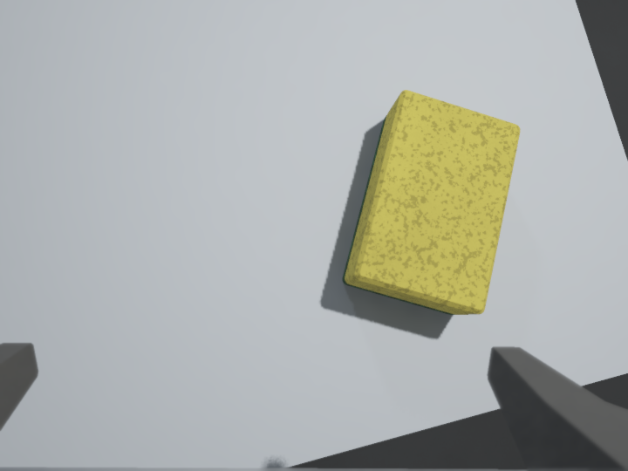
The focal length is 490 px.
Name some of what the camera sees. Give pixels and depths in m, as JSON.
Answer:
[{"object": "sponge", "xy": [433, 206], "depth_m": 0.224}]

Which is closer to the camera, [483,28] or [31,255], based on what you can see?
[31,255]

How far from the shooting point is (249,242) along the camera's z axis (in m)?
0.246

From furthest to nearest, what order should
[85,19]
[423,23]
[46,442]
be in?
[423,23], [85,19], [46,442]

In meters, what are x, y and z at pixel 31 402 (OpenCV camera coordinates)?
(-0.128, 0.076, 0.222)

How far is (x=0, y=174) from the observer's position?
0.238 metres

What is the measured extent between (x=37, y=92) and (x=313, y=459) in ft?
0.742

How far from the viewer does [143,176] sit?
246mm

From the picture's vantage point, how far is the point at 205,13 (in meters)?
0.264

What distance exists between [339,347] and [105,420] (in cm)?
11.4

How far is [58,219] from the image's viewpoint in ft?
0.778

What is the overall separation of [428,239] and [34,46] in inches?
8.67

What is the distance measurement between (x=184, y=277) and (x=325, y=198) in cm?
8.2

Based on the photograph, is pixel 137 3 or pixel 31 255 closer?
pixel 31 255

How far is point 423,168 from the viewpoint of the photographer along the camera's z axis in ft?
0.743

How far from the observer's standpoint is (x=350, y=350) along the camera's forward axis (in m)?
0.243

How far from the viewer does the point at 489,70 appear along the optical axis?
0.914 feet

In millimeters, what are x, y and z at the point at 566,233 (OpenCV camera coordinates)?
(138, -1, 267)
